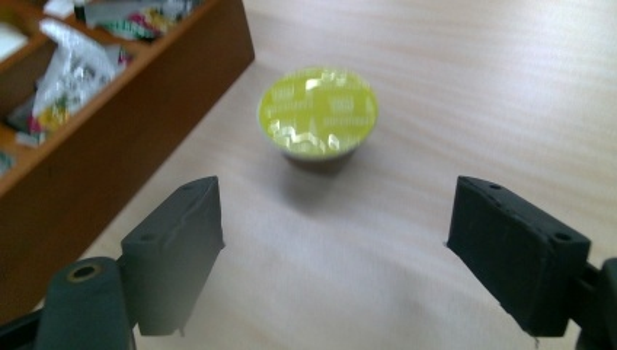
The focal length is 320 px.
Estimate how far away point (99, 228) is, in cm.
15.4
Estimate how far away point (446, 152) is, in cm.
17.0
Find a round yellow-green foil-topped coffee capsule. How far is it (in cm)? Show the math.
Location: (317, 105)
Edge pixels: (258, 113), (377, 113)
Span in the image = 377 − 258 = 119 px
True span ≈ 5.2 cm
Depth = focal length × true span ÷ span in the image = 320 × 5.2 ÷ 119 = 14.0 cm
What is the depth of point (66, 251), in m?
0.14
